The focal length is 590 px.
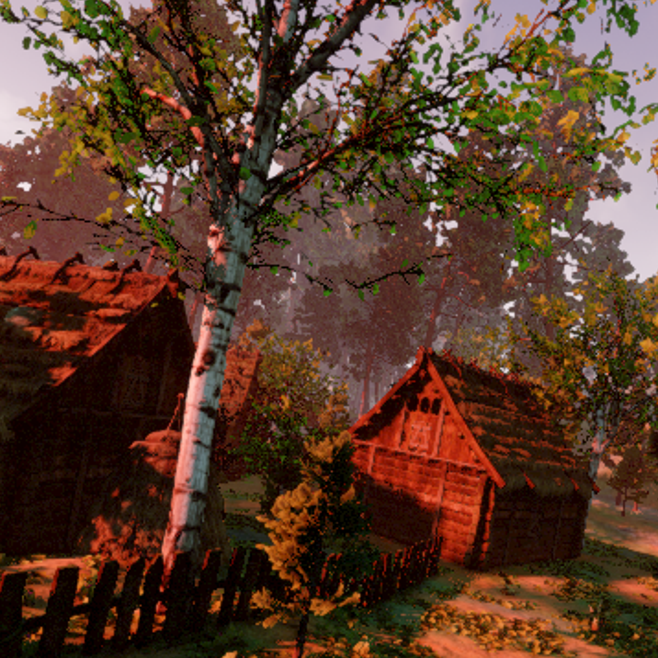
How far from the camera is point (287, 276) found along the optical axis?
3244 inches

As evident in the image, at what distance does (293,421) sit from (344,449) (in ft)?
47.9

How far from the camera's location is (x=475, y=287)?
72.3m

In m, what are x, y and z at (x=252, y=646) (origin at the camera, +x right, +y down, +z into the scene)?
(-1.24, 5.20, 9.23)

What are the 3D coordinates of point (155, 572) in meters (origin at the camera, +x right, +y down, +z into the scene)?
(-2.56, 3.67, 8.77)

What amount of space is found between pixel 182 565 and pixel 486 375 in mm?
19256

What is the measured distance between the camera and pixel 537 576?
20.2m

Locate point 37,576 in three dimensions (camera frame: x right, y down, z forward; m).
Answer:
(-5.32, 4.62, 11.12)

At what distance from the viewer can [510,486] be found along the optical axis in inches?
808

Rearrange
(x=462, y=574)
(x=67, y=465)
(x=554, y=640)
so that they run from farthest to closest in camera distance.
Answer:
(x=462, y=574), (x=67, y=465), (x=554, y=640)

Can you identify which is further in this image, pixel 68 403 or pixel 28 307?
pixel 28 307

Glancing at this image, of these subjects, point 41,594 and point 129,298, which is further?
point 129,298

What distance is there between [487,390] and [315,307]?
182 feet

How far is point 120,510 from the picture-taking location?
13514 mm

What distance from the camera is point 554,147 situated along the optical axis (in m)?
77.7

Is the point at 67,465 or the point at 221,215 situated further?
the point at 67,465

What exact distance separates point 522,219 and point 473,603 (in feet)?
35.7

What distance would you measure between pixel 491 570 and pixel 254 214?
15982 millimetres

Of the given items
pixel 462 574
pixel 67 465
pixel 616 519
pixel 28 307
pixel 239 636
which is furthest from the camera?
pixel 616 519

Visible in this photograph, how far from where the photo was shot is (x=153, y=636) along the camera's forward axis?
29.5ft

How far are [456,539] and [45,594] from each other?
1463cm

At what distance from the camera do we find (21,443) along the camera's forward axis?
46.8 ft

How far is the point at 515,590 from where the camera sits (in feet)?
57.9
